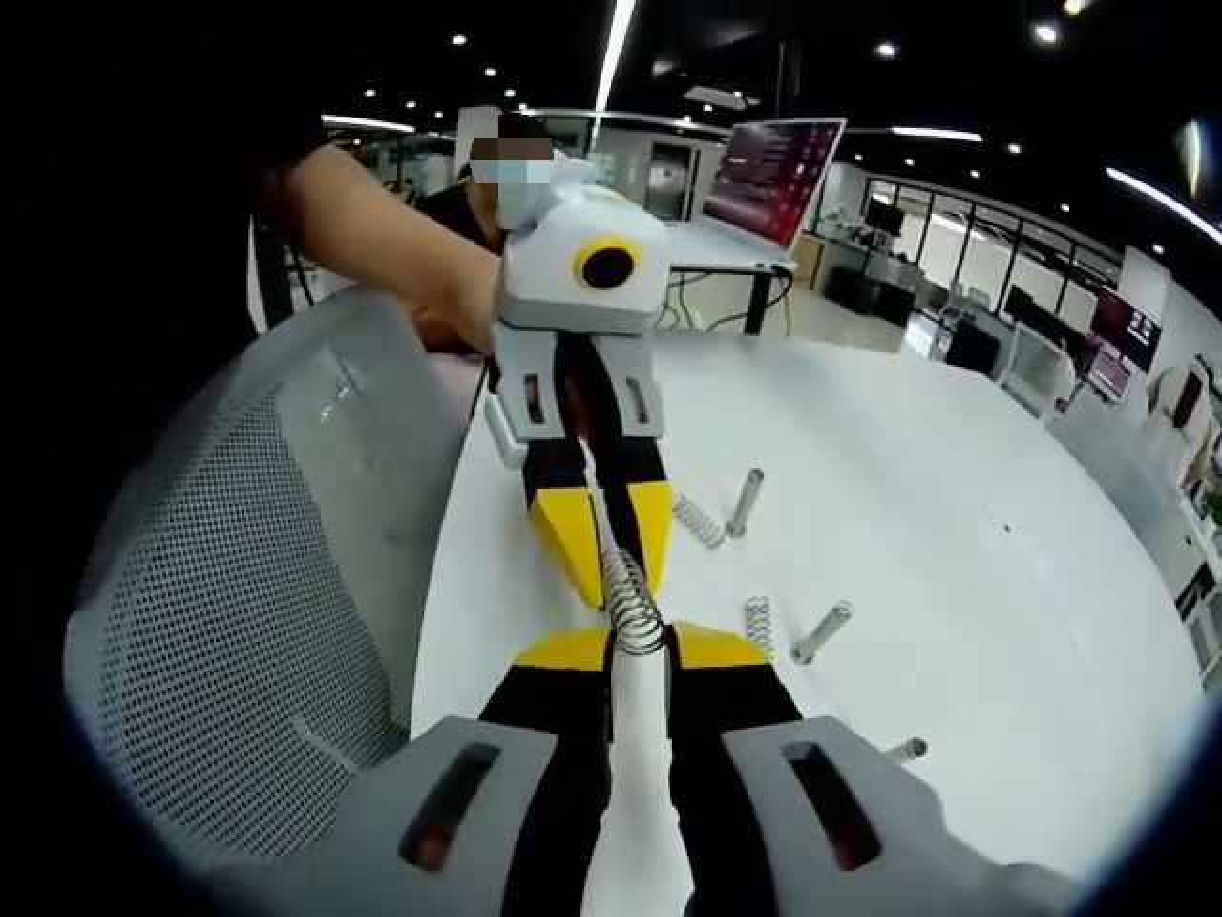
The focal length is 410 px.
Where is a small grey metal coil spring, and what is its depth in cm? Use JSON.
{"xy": [638, 625], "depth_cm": 12.2}
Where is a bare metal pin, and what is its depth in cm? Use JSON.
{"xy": [804, 650], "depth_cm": 21.1}
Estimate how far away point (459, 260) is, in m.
0.221
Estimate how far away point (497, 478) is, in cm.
32.7
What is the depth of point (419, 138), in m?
3.723
